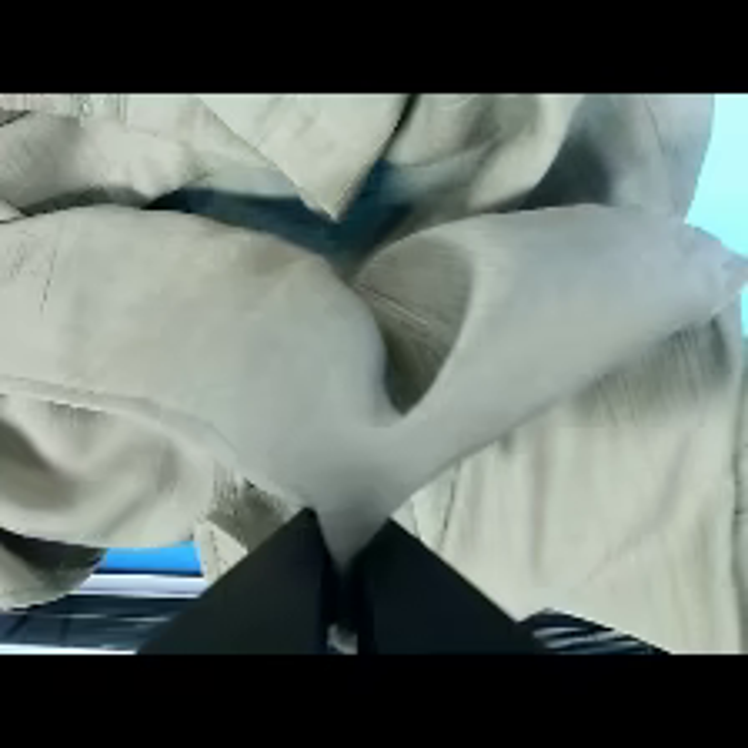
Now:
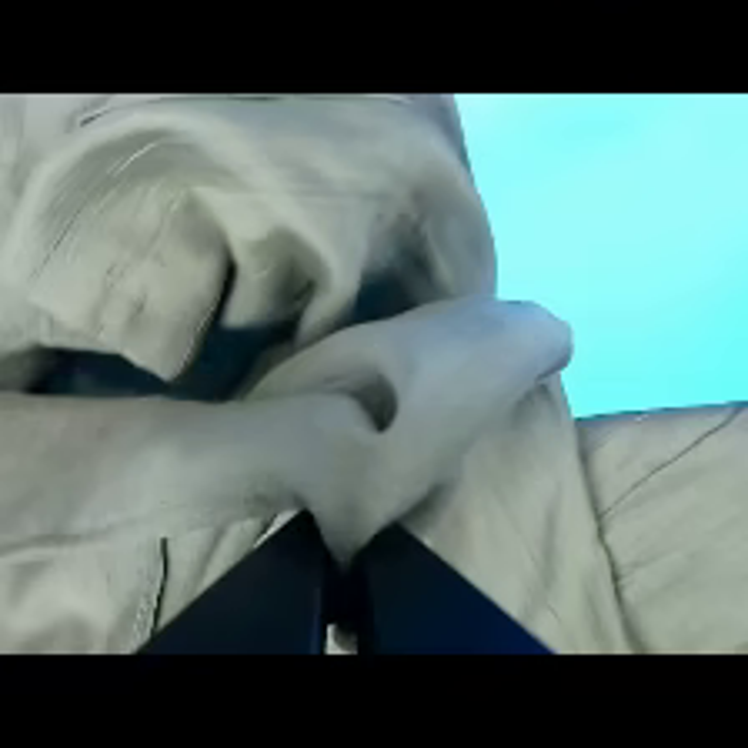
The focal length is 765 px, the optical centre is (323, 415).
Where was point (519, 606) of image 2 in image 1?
[624, 528]
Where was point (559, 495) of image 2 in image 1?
[700, 424]
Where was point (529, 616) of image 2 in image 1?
[631, 540]
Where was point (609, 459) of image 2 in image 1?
out of view
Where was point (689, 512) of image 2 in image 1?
out of view
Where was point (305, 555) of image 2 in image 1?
on the gripper
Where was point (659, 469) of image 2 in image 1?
out of view
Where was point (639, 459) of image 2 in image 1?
out of view
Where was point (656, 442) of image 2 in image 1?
out of view
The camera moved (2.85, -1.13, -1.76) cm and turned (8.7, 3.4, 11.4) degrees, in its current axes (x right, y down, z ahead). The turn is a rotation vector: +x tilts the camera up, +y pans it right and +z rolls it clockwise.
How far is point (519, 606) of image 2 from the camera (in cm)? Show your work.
In image 1: (624, 528)
Lens distortion: small
Corrected for the turn = (624, 528) rotated by (-8.7, -3.4, -11.4) degrees = (608, 587)
Parallax in x = 608 - 519 = 89 px
Pixels from centre = 608 - 323 = 285 px
Depth = (focal length · move right - pixels from centre · move ahead) / parallax = (765 · 2.85 - 285 · (-1.76)) / 89 = (2180.25 - (-501.6)) / 89 = 2681.85 / 89 = 30.1 cm
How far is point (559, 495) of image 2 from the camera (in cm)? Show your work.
In image 1: (700, 424)
Lens distortion: small
Corrected for the turn = (700, 424) rotated by (-8.7, -3.4, -11.4) degrees = (653, 469)
Parallax in x = 653 - 559 = 94 px
Pixels from centre = 653 - 323 = 330 px
Depth = (focal length · move right - pixels from centre · move ahead) / parallax = (765 · 2.85 - 330 · (-1.76)) / 94 = (2180.25 - (-580.8)) / 94 = 2761.05 / 94 = 29.4 cm
